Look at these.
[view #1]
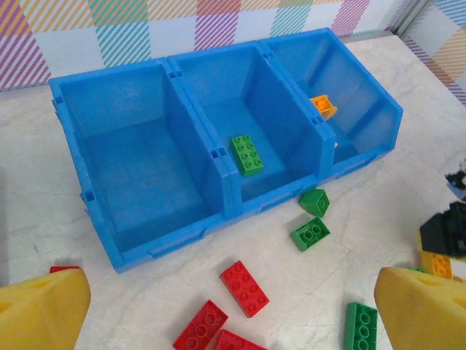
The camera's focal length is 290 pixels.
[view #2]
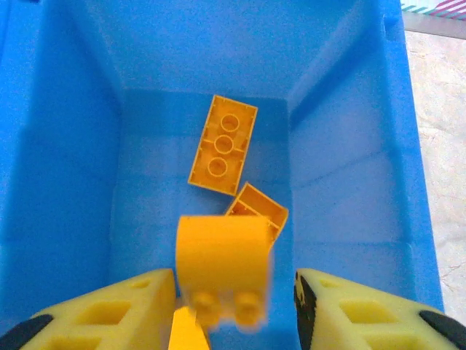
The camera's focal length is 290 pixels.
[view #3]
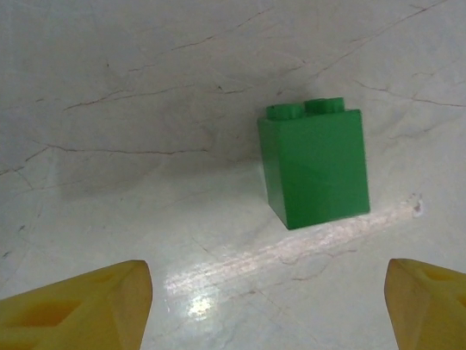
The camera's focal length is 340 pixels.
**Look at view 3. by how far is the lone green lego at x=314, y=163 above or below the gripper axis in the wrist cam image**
Up: 0.017 meters.

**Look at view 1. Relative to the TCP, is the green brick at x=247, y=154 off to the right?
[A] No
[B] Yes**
B

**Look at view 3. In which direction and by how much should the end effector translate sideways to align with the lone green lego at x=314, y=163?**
Right: 0.016 meters.

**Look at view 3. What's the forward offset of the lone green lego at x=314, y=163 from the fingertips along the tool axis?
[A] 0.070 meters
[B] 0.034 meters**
B

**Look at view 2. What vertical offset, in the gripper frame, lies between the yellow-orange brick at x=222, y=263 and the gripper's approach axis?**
Up: 0.012 meters.

